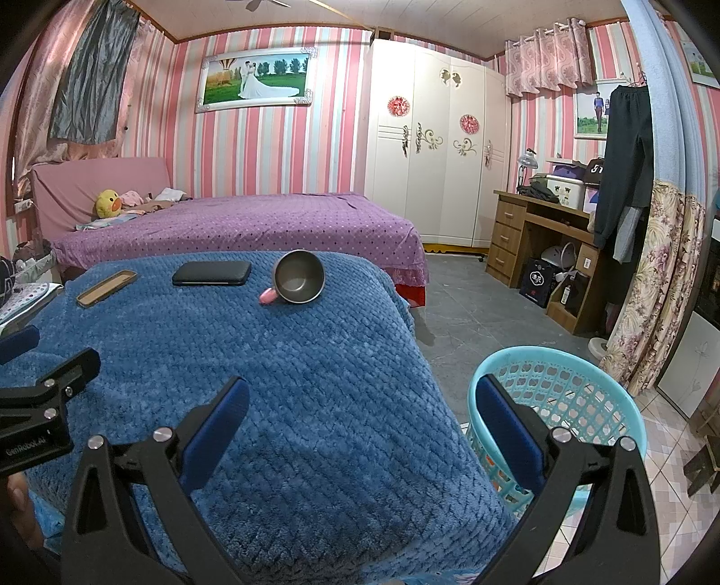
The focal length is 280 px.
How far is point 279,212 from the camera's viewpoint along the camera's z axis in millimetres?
1254

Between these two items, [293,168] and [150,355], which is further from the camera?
[293,168]

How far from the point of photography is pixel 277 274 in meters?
0.393

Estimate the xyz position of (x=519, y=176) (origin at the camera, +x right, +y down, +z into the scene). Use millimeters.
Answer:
(1535, -1151, 2176)

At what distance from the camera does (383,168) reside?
7.626 ft

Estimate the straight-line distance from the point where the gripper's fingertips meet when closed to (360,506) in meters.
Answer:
0.115

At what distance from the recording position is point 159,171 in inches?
87.50

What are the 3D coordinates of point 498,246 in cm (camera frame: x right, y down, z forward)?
(116.8, -41.4, 212.6)

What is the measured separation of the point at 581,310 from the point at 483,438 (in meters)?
1.639

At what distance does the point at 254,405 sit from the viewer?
0.226 m

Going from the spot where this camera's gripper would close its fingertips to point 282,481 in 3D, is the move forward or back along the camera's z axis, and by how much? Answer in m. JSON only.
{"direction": "forward", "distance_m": 0.036}

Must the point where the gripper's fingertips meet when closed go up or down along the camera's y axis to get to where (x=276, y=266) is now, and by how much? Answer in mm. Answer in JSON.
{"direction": "up", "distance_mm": 78}

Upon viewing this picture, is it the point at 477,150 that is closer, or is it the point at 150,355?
the point at 150,355

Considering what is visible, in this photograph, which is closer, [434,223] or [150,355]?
[150,355]

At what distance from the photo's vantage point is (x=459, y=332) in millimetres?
1340

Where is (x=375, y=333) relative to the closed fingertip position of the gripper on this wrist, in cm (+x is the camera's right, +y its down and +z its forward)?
(1.8, 1.2, 22.3)

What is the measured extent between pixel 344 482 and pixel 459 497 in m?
0.089

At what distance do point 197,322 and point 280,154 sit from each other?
2.863m

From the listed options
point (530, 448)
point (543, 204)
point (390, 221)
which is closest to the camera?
point (530, 448)

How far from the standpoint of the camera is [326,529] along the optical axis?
5.34 inches

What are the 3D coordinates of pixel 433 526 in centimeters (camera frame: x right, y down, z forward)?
(5.2, 16.4, 14.1)

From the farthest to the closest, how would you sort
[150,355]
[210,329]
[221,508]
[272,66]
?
[272,66] → [210,329] → [150,355] → [221,508]

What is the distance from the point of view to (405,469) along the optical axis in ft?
0.599

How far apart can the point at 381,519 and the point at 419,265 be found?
3.672 ft

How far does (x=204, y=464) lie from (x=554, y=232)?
2292mm

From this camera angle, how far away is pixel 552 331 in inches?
54.17

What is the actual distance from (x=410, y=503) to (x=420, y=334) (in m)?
1.183
